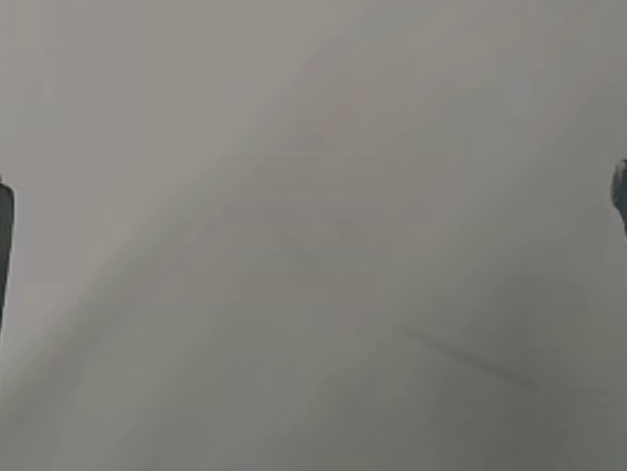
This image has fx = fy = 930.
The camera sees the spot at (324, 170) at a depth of 16.7 centimeters.
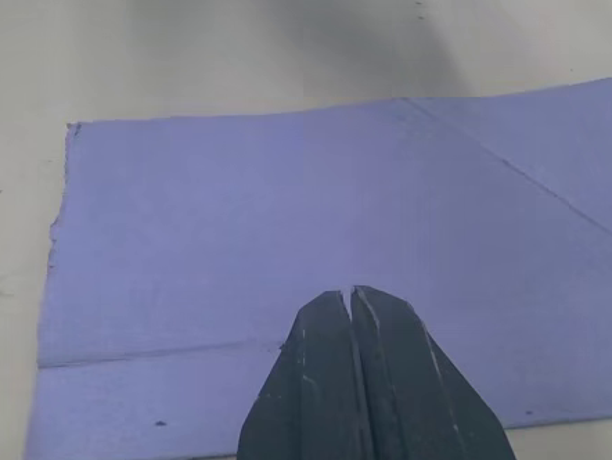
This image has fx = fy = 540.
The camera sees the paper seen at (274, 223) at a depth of 11.7 centimeters.
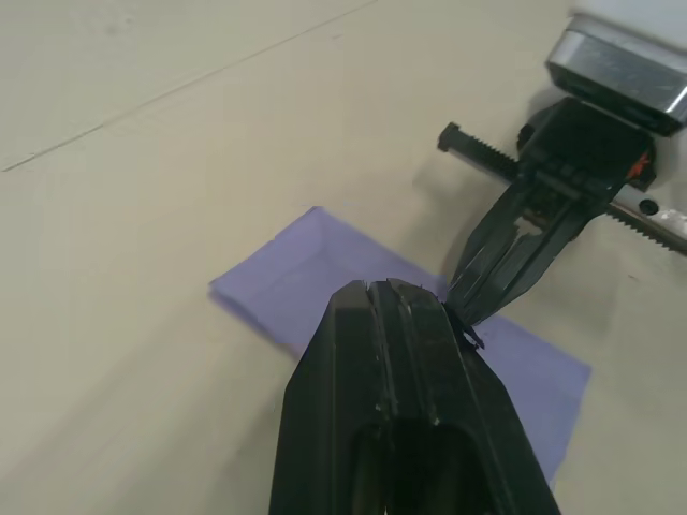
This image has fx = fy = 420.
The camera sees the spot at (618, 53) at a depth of 12.0 centimeters.
